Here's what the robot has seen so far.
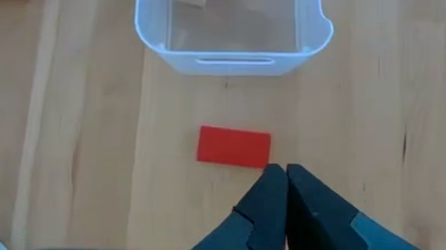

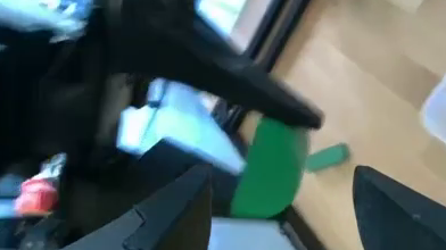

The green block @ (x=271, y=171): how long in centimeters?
~3.8 cm
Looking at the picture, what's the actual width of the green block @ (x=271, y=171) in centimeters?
~2.2 cm
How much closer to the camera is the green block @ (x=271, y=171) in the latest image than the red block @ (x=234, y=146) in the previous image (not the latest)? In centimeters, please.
17.3 cm
